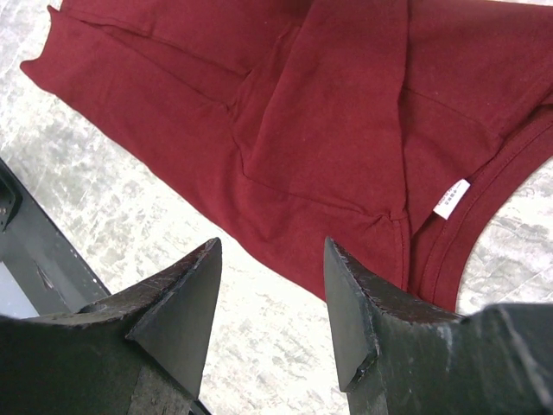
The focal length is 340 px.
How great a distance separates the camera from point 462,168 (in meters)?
0.25

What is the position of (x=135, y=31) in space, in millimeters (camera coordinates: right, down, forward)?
(-181, -212, 410)

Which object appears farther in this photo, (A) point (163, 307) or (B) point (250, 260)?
(B) point (250, 260)

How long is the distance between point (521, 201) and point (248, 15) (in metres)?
0.29

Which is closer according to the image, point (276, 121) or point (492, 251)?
point (492, 251)

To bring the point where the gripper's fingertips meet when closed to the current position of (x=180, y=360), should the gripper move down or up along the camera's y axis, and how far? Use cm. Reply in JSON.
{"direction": "down", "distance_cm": 2.4}

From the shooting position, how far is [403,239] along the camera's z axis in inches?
10.17

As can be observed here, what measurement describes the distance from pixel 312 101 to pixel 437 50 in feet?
0.34

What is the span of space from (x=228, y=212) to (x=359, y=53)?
18.6cm

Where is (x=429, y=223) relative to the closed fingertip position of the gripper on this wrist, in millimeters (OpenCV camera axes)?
(117, -5, 108)

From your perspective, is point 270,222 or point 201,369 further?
point 270,222

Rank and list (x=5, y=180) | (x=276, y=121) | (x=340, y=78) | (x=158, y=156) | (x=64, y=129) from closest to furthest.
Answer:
(x=340, y=78)
(x=276, y=121)
(x=158, y=156)
(x=64, y=129)
(x=5, y=180)

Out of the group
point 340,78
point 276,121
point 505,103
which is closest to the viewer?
point 505,103

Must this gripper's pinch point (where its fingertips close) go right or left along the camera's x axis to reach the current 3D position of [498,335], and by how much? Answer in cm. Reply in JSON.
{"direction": "right", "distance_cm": 2.6}

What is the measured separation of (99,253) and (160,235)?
0.11m

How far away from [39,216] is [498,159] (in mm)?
580

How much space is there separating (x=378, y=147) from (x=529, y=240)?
4.85 inches

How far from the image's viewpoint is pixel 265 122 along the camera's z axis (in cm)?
30.4

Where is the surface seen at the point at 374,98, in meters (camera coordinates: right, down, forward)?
(0.073, -0.086, 0.272)

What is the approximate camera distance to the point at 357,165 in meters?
0.28

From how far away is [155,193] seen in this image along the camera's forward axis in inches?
15.47

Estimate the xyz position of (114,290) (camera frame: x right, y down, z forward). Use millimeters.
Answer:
(-211, 105, 420)

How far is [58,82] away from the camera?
1.561 ft

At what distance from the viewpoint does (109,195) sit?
0.43 metres

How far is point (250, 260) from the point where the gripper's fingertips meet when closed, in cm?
18.7

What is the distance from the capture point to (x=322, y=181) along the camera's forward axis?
0.29m

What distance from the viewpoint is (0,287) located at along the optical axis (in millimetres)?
535
